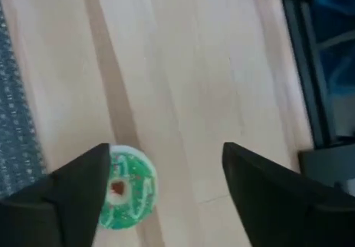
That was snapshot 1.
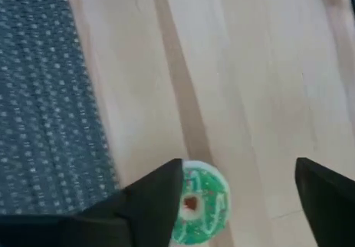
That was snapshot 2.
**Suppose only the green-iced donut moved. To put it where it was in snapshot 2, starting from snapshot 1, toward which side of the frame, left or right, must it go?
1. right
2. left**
1. right

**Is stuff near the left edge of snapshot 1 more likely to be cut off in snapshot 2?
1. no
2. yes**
1. no

